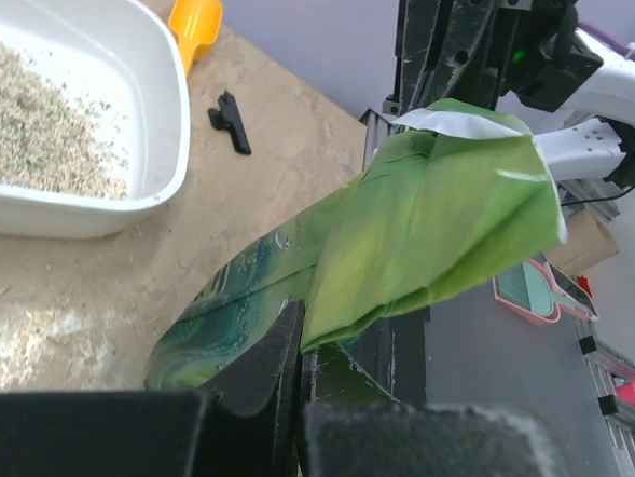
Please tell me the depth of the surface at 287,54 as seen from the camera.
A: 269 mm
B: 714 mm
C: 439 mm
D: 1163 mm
B
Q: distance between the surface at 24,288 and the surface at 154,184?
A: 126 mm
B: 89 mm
A
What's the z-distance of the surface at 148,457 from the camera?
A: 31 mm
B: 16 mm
A
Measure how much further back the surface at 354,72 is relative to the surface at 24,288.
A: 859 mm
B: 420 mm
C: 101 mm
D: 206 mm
B
